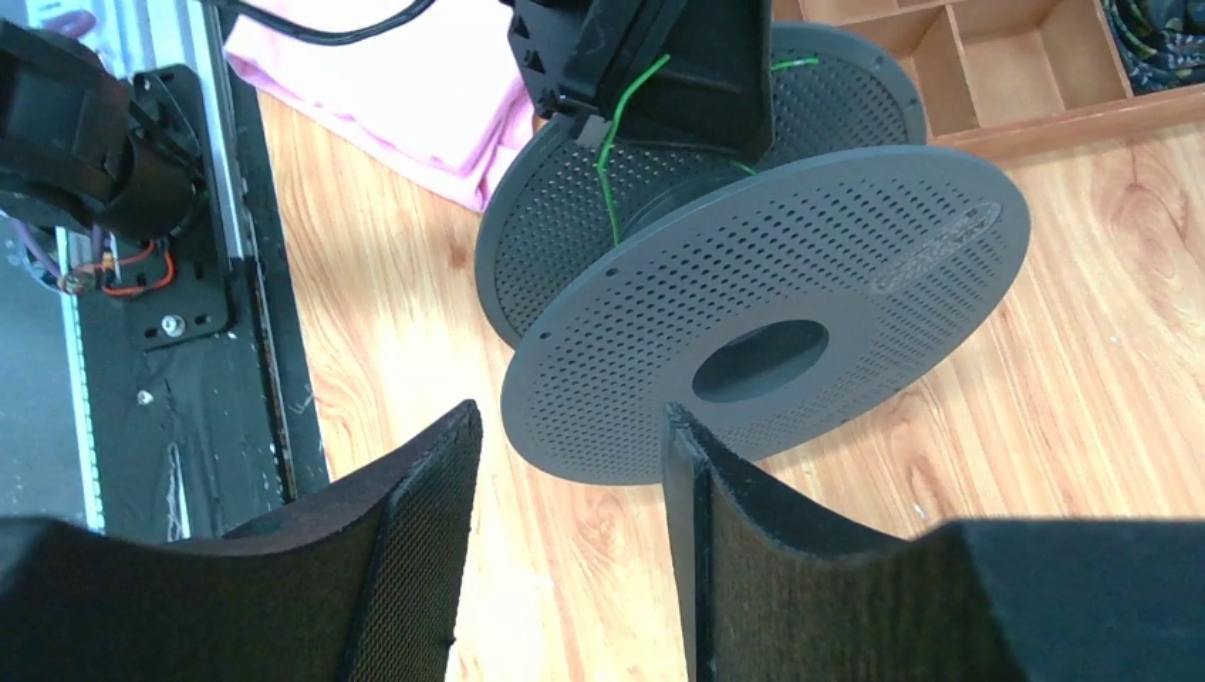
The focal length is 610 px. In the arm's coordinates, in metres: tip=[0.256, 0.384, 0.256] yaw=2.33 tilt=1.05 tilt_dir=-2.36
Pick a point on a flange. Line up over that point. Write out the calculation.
Flange: at (780, 304)
Where the gripper would land: (588, 428)
Offset right in the image ~ 0.063 m
Offset up in the image ~ 0.039 m
Image right, in the arm's axes = (cos(yaw), sin(yaw)) = (cos(2.33), sin(2.33)) = (-0.688, 0.725)
Image up, in the arm's axes = (-sin(yaw), cos(yaw)) = (-0.725, -0.688)
Move = offset right * image right + offset up * image up = 0.063 * (-0.688, 0.725) + 0.039 * (-0.725, -0.688) = (-0.072, 0.019) m
New position = tip + move = (0.256, 0.384) + (-0.072, 0.019) = (0.184, 0.403) m
Distance to move = sqrt((-0.072)**2 + 0.019**2) = 0.074 m
Lined up before moving (within 0.02 m)? 0.074 >= 0.02, so no
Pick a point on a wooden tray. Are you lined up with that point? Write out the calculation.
Wooden tray: at (1011, 63)
Where the gripper would land: (588, 428)
Offset right in the image ~ 0.273 m
Offset up in the image ~ 0.247 m
Image right, in the arm's axes = (cos(yaw), sin(yaw)) = (cos(2.33), sin(2.33)) = (-0.688, 0.725)
Image up, in the arm's axes = (-sin(yaw), cos(yaw)) = (-0.725, -0.688)
Move = offset right * image right + offset up * image up = 0.273 * (-0.688, 0.725) + 0.247 * (-0.725, -0.688) = (-0.367, 0.028) m
New position = tip + move = (0.256, 0.384) + (-0.367, 0.028) = (-0.111, 0.412) m
Distance to move = sqrt((-0.367)**2 + 0.028**2) = 0.368 m
Lined up (within 0.02 m)? 0.368 >= 0.02, so no
